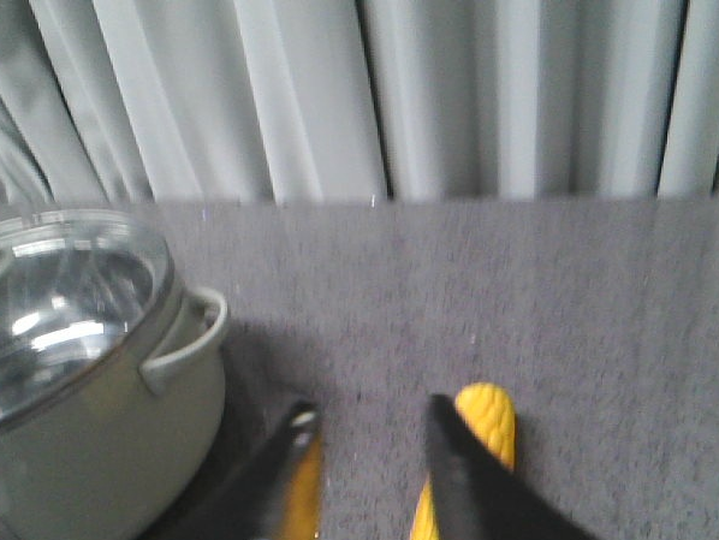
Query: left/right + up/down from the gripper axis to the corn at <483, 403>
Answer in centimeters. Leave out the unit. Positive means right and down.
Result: (7.3, 13.4)
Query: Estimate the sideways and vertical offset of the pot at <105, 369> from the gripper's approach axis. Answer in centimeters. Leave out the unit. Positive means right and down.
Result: (-13.7, 8.3)
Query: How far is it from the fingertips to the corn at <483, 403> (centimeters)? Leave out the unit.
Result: 26.7
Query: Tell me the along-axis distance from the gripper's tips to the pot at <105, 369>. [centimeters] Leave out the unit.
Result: 17.5
